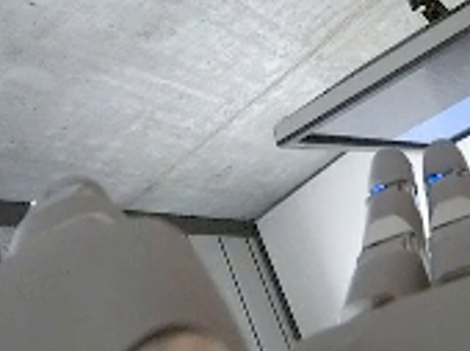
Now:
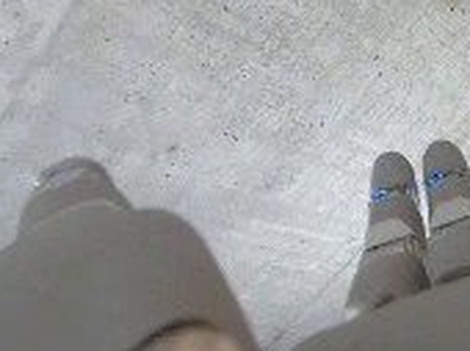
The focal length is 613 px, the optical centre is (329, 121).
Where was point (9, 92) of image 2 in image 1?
out of view
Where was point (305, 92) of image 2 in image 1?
out of view
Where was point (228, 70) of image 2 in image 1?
out of view
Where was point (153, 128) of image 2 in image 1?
out of view
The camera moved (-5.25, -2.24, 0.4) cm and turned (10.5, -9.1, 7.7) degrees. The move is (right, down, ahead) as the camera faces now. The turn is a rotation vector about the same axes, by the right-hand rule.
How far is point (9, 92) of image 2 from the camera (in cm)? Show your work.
Match in image 1: out of view, so can't triangulate
Depth ≈ 101.8 cm
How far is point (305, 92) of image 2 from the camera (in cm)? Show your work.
Match in image 1: out of view, so can't triangulate
Depth ≈ 134.5 cm
